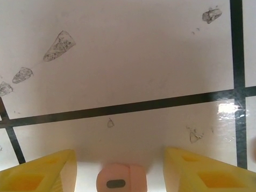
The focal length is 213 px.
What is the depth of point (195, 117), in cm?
8.5
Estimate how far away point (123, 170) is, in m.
0.091
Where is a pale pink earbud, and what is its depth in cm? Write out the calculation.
Pixel: (120, 184)
Edges: (96, 185), (146, 185)
Span in pixels = 146 - 96 = 50 px
Real span ≈ 2.1 cm
Depth = focal length × real span / span in pixels = 213 × 2.1 / 50 = 8.9 cm
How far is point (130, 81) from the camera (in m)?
0.084
